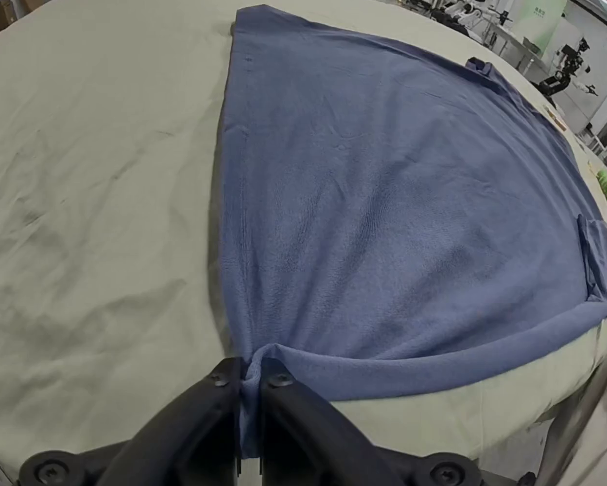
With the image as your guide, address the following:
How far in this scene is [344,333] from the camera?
160 millimetres

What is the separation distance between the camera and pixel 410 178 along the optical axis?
0.221 m

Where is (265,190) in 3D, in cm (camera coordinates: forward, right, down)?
(17.4, -2.4, -3.4)

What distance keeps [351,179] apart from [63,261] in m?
0.199

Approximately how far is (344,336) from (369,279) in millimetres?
41

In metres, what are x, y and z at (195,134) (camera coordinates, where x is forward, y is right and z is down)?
(0.176, -0.075, -0.078)

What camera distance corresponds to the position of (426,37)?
21.12 inches

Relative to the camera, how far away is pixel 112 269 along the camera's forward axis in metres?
0.123

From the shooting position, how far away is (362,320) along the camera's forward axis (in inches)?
6.52

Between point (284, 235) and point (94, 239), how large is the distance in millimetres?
113

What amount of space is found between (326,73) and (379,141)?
110mm

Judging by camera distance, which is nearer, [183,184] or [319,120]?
[183,184]

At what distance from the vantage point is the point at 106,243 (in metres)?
0.126

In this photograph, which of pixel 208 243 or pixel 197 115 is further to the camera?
pixel 197 115

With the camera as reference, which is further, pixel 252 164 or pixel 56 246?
pixel 252 164

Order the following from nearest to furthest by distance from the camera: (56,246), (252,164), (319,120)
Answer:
1. (56,246)
2. (252,164)
3. (319,120)

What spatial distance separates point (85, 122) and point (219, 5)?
0.399 metres

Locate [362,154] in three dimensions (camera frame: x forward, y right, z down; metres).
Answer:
(0.211, 0.049, -0.069)

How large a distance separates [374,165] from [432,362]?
0.151m

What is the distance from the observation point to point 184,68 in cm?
22.1

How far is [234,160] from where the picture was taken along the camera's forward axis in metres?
0.176

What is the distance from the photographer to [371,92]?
26.5cm

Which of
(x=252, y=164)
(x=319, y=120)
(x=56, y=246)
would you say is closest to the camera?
(x=56, y=246)
